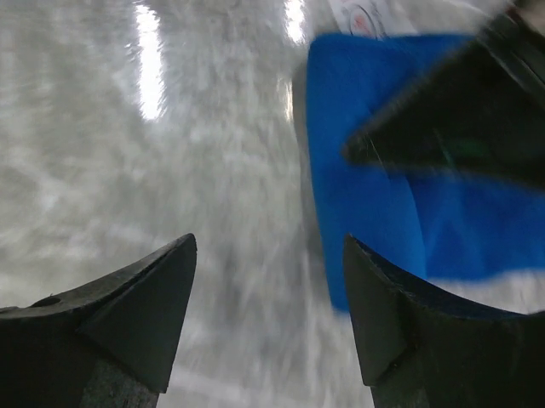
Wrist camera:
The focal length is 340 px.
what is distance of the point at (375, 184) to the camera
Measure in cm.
18 centimetres
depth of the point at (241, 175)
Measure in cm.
20 centimetres
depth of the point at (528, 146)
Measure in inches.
5 inches
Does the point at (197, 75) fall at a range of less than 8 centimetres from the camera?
No
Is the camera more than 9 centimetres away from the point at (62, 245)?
Yes
